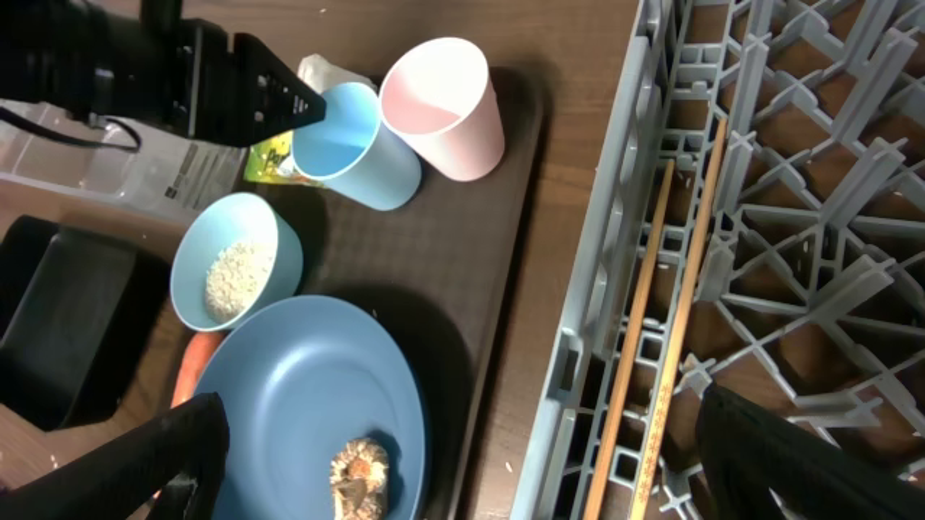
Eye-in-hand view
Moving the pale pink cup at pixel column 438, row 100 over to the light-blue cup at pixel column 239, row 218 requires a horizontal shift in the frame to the left.
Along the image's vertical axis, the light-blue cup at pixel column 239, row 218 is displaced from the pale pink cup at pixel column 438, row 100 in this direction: down.
